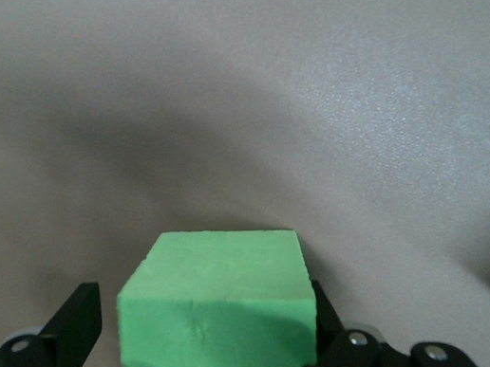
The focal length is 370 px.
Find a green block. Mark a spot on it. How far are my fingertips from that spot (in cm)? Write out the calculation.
Where the fingertips would meet: pixel (201, 288), depth ≈ 16.4 cm
Green block: pixel (217, 305), depth ≈ 10.1 cm
Forward = object depth - fingertip depth = 10.1 - 16.4 = -6.3 cm
Right of the fingertips ≈ 0.9 cm
Down from the fingertips ≈ -1.8 cm
Distance = sqrt(forward^2 + right^2 + down^2) = sqrt((-6.3)^2 + 0.9^2 + (-1.8)^2) = 6.6 cm
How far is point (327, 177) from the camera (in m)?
0.151
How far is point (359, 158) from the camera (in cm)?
14.8
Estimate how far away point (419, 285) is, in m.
0.151
